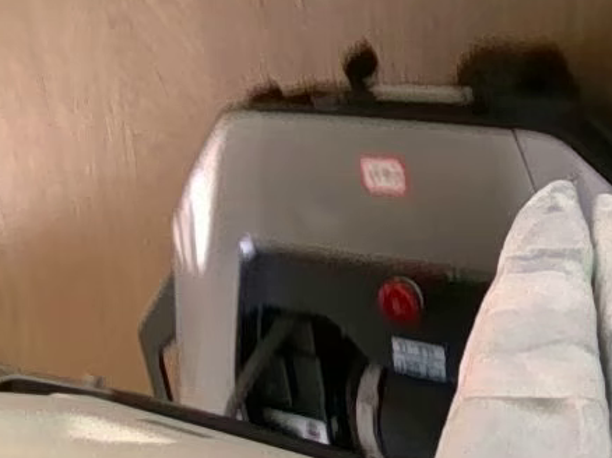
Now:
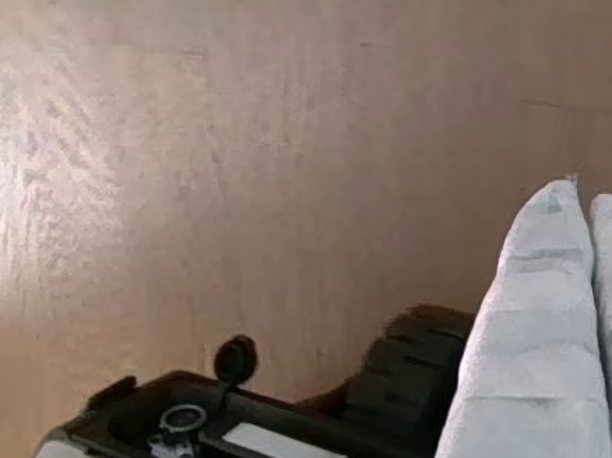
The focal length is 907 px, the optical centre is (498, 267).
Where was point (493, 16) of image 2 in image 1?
out of view
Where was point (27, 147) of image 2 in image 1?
[113, 16]
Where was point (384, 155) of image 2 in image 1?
out of view
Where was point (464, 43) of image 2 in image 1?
out of view
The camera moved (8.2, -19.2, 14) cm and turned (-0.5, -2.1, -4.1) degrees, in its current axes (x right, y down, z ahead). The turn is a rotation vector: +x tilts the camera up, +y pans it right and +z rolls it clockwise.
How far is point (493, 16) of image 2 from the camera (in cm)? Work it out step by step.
In image 1: out of view, so can't triangulate
Estimated depth ≈ 55.0 cm
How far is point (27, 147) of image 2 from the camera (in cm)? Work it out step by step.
In image 1: (113, 16)
Lens distortion: small
Without the rotation = (113, 16) rotated by (0.5, 2.1, 4.1) degrees = (170, -14)
Disparity in y = -14 − 147 = -161 px
Pixels from centre = -14 − 267 = -281 px
Depth = (focal length × move down − pixels from centre × move ahead) / disparity = (907 × (-19.2) − (-281) × 14) / (-161) = (-17414.4 − (-3934)) / (-161) = -13480.4 / (-161) = 83.7 cm
